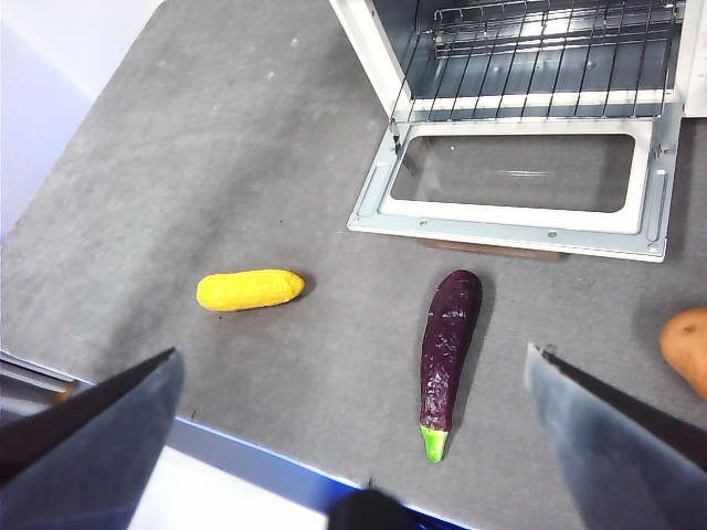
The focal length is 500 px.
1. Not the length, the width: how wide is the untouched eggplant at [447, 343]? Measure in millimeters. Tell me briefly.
To fit around the untouched eggplant at [447, 343], the fingers should spread 35 millimeters.
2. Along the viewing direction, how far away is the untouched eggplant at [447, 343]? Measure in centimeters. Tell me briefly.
In this image, the depth of the untouched eggplant at [447, 343] is roughly 44 centimeters.
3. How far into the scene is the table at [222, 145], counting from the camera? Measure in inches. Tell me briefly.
The table at [222, 145] sits 29 inches from the camera.
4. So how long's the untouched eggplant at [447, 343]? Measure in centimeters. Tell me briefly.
At its longest, the untouched eggplant at [447, 343] measures roughly 16 centimeters.
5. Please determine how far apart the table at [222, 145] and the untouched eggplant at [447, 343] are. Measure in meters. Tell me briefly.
Between the table at [222, 145] and the untouched eggplant at [447, 343], the distance is 0.48 meters.
